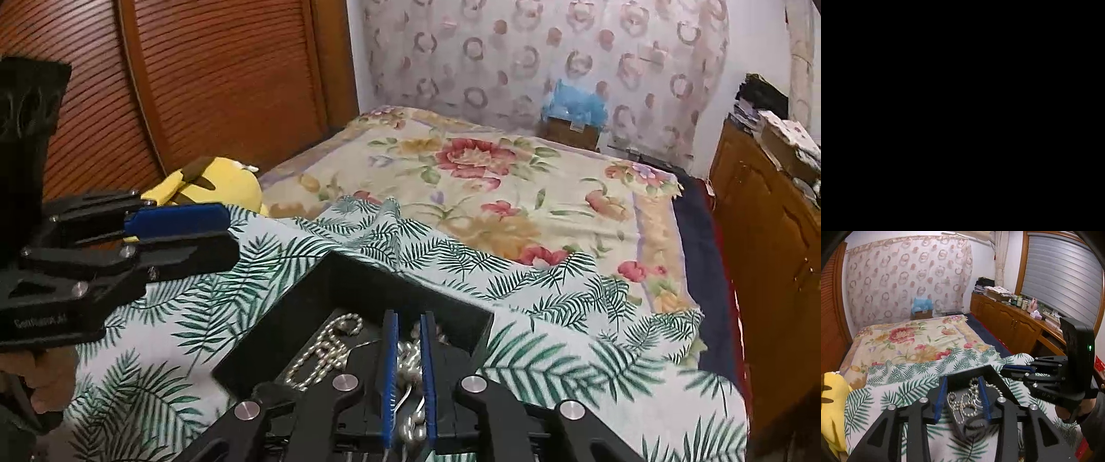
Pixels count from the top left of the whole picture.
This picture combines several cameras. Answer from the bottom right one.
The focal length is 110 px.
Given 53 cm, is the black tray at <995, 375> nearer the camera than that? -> yes
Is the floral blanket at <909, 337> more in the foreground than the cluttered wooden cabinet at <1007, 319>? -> yes
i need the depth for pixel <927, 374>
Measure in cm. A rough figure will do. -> Looks like 61 cm.
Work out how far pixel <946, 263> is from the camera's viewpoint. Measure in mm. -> 1416 mm from the camera.
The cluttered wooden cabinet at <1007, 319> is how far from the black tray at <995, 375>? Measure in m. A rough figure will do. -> approx 1.40 m
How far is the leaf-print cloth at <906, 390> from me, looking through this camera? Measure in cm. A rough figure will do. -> 23 cm.
